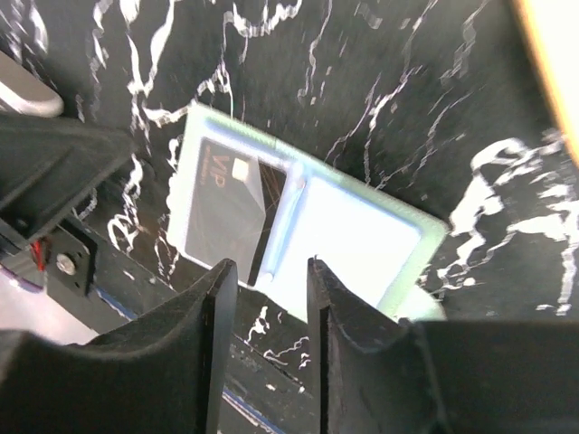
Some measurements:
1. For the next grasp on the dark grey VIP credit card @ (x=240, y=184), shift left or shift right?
Left, no doubt.
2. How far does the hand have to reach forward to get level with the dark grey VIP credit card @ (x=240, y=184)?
Looks like 79 mm.
